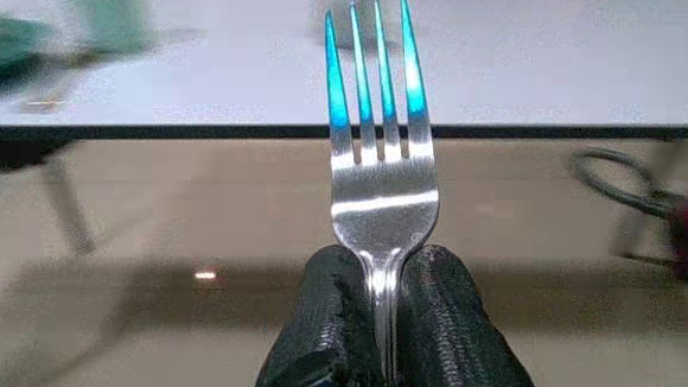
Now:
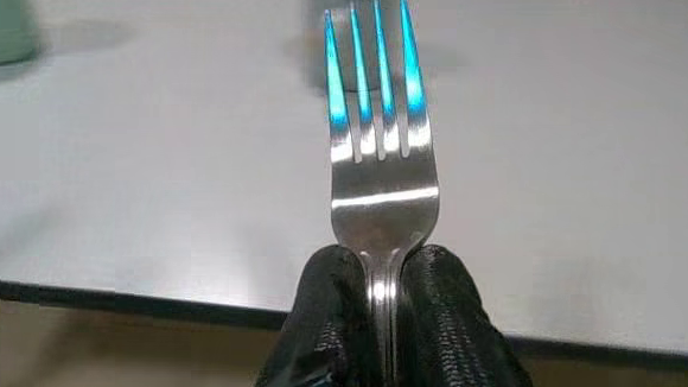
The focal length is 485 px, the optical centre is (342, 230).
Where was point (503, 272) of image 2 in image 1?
[481, 116]
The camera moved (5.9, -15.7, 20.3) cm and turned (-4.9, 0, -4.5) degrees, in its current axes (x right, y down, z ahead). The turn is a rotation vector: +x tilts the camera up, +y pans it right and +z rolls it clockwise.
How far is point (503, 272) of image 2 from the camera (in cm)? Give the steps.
Same point in image 1: (481, 116)
Lens distortion: small
Without the rotation = (481, 116) rotated by (4.9, 0, 4.5) degrees = (495, 83)
Disparity in y = 83 − 272 = -189 px
Pixels from centre = 83 − 230 = -147 px
Depth = (focal length × move down − pixels from centre × move ahead) ÷ disparity = (485 × (-15.7) − (-147) × 20.3) ÷ (-189) = (-7614.5 − (-2984.1)) ÷ (-189) = -4630.4 ÷ (-189) = 24.5 cm
